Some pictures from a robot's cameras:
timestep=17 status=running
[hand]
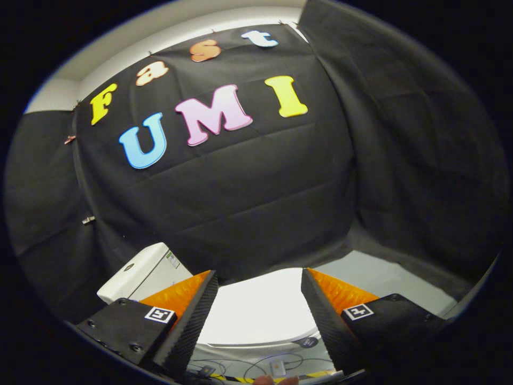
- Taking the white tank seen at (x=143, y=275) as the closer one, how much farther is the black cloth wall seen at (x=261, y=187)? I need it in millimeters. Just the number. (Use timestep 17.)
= 539
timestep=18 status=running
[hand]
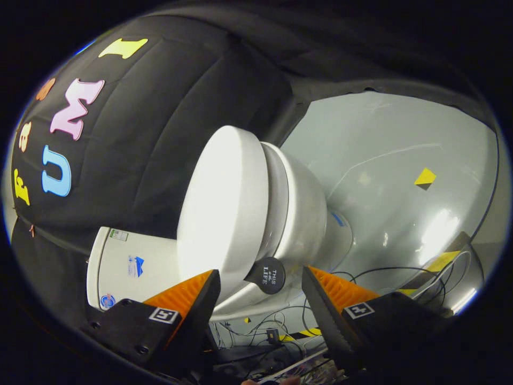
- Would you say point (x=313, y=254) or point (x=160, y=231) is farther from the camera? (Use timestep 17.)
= point (x=313, y=254)
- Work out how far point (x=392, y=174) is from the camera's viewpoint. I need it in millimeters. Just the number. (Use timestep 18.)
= 407
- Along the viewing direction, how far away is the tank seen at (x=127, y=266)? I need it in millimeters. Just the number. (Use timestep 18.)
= 350
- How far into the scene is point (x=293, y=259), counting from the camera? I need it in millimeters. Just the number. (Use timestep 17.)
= 1056
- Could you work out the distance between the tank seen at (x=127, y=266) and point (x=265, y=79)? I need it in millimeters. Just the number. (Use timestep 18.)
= 1043
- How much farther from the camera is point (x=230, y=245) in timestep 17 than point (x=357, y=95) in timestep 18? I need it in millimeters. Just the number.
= 405
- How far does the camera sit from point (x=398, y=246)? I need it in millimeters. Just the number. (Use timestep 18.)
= 337
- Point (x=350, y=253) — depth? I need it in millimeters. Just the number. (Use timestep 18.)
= 455
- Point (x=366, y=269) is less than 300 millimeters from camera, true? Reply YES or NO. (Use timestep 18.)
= NO
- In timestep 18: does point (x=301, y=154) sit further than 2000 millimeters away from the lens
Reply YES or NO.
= NO
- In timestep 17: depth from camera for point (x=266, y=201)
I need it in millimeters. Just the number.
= 925
